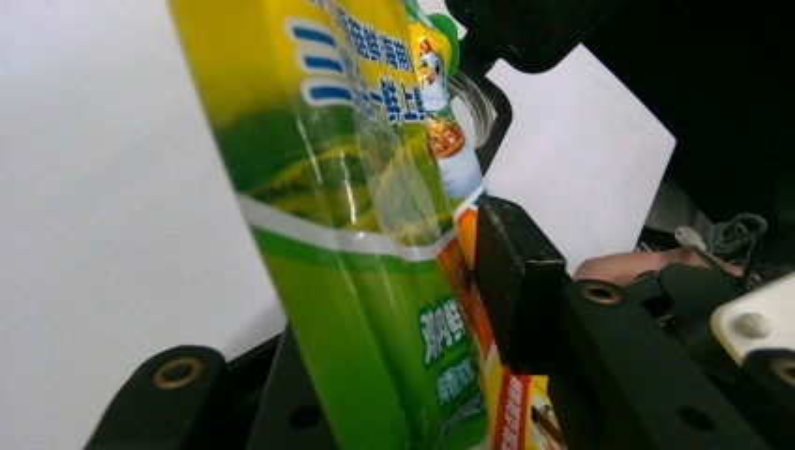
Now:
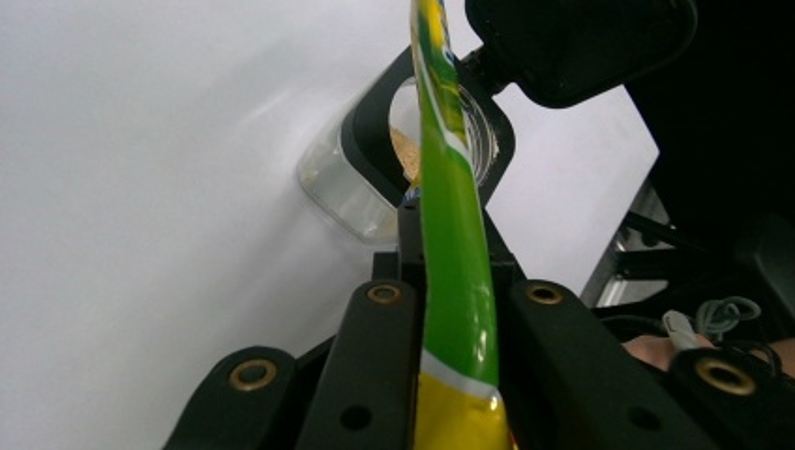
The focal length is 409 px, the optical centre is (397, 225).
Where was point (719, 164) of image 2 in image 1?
[762, 169]
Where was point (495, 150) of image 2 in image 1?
[494, 115]
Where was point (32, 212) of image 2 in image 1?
[110, 216]
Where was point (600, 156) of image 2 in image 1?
[614, 147]
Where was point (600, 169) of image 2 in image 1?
[617, 158]
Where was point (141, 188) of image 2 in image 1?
[194, 193]
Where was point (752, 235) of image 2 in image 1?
[792, 192]
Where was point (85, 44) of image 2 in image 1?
[149, 88]
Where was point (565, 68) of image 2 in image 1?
[540, 33]
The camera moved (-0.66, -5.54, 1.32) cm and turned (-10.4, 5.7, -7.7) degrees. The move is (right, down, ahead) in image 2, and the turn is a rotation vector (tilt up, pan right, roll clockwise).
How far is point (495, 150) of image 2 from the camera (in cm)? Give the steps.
Match in image 1: (494, 115)
Lens distortion: small
With the camera's turn undone = (494, 115) rotated by (10.4, -5.7, 7.7) degrees = (476, 46)
Parallax in y = 46 - 150 = -104 px
Pixels from centre = 46 - 225 = -179 px
Depth = (focal length * move down - pixels from centre * move ahead) / parallax = (409 * (-5.54) - (-179) * 1.32) / (-104) = (-2265.86 - (-236.28)) / (-104) = -2029.58 / (-104) = 19.5 cm
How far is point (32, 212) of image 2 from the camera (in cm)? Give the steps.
Match in image 1: (110, 216)
Lens distortion: small
With the camera's turn undone = (110, 216) rotated by (10.4, -5.7, 7.7) degrees = (44, 91)
Parallax in y = 91 - 212 = -121 px
Pixels from centre = 91 - 225 = -134 px
Depth = (focal length * move down - pixels from centre * move ahead) / parallax = (409 * (-5.54) - (-134) * 1.32) / (-121) = (-2265.86 - (-176.88)) / (-121) = -2088.98 / (-121) = 17.3 cm
